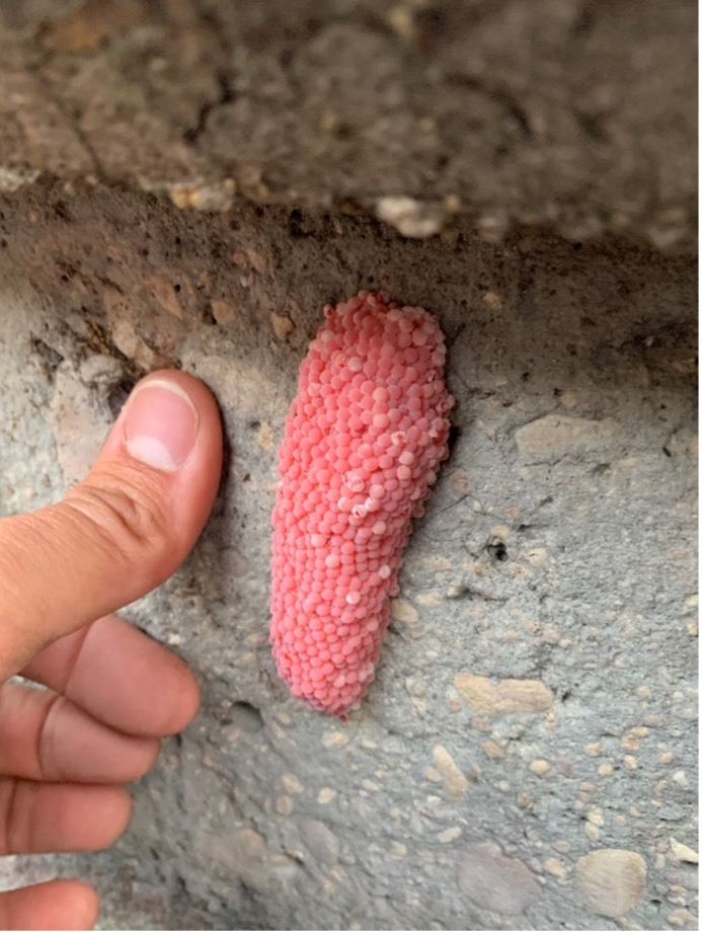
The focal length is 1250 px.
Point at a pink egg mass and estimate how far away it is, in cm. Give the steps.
Location: (353, 492)
Edge pixels: (313, 705), (389, 298)
Apparent size = √((389 - 313)² + (705 - 298)²) = 414 px
Physical size ≈ 6.9 cm
Depth = focal length × physical size / apparent size = 1250 × 6.9 / 414 = 20.8 cm
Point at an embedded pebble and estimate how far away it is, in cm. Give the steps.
Location: (562, 438)
Edge pixels: (517, 444), (616, 430)
Apparent size = √((616 - 517)² + (444 - 430)²) = 100 px
Physical size ≈ 1.6 cm
Depth = focal length × physical size / apparent size = 1250 × 1.6 / 100 = 20.0 cm
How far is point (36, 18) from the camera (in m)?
0.146
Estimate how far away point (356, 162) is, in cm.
15.3
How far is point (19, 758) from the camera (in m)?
0.296
